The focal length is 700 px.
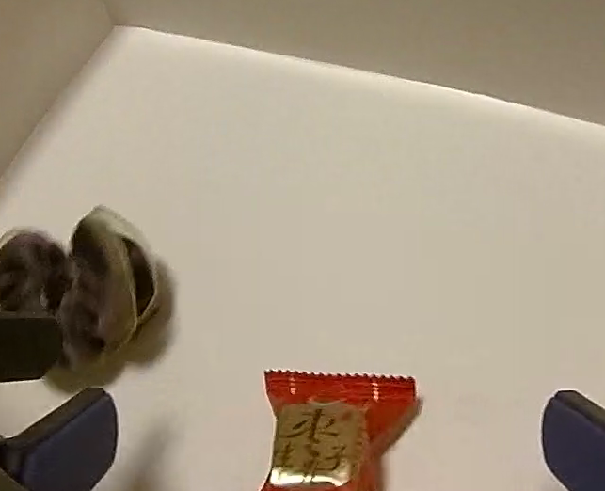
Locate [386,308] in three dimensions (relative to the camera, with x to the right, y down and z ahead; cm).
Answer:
(3.1, 2.3, 26.0)

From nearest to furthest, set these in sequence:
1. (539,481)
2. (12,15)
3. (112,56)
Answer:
(539,481)
(12,15)
(112,56)

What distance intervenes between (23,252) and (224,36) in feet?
0.525

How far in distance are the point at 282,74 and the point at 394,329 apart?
0.466 feet

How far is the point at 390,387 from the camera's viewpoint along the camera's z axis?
23.2 cm

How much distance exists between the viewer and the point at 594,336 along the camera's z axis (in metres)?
0.238

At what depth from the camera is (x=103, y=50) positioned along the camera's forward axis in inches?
14.35

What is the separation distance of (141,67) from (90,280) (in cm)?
15.1

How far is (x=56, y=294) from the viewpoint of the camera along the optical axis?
24.2cm

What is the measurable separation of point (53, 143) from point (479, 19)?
21.3cm

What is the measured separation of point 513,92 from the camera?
0.290m

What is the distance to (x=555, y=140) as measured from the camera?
28.3 cm

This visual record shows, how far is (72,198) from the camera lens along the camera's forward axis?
315mm

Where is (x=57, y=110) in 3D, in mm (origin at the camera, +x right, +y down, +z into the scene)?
(-128, -70, 347)

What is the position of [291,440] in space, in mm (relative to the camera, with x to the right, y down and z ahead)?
(-4, 60, 209)

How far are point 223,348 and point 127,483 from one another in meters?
0.063

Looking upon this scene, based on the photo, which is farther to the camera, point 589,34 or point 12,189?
point 12,189

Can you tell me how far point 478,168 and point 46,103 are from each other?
21.9 cm

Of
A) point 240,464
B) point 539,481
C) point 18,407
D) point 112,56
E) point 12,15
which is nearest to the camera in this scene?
point 539,481

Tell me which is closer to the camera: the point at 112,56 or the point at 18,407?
the point at 18,407

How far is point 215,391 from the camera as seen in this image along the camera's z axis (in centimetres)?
25.5

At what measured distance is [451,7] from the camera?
26.6cm

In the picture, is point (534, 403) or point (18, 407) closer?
point (534, 403)
